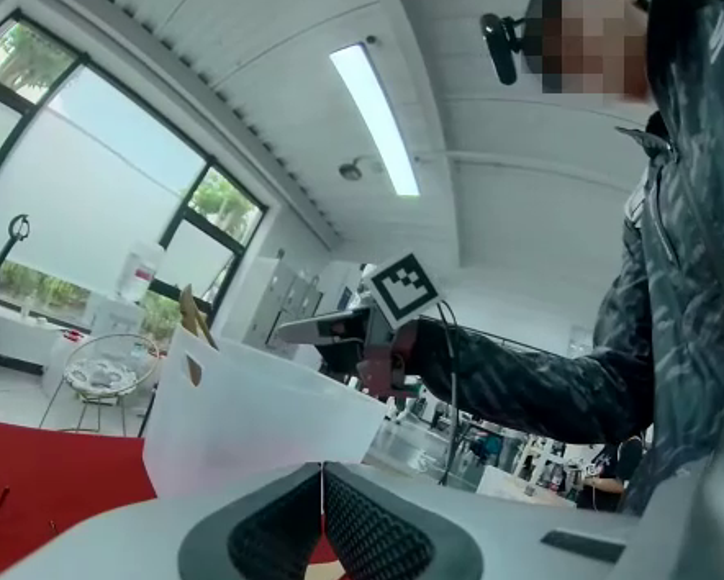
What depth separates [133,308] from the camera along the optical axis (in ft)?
4.864

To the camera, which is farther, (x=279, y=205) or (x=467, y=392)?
(x=279, y=205)

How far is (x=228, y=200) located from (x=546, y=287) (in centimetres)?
405.0

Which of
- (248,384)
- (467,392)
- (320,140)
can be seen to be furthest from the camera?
(320,140)

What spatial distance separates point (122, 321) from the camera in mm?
1392

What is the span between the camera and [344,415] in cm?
32.4

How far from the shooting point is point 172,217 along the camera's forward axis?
7.334 feet

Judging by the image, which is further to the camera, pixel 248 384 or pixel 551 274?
pixel 551 274

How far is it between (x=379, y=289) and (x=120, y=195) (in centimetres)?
291.7

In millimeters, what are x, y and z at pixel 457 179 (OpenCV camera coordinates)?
(905, -1053, 2307)

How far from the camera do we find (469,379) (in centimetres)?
27.6

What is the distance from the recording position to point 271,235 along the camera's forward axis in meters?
3.101

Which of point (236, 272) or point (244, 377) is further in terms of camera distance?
point (236, 272)

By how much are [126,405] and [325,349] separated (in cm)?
231.9

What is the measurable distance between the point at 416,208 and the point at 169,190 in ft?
8.971

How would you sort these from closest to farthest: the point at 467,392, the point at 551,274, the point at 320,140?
1. the point at 467,392
2. the point at 320,140
3. the point at 551,274

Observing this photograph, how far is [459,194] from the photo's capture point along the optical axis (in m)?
2.454

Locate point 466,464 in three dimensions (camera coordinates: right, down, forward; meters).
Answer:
(1.743, 2.650, 3.250)

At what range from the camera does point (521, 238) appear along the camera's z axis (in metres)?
2.606

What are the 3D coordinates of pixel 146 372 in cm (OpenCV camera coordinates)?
(-192.5, 67.5, 165.8)

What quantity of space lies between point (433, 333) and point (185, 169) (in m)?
3.171

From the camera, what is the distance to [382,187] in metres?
2.797

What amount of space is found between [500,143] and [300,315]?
2.739 metres
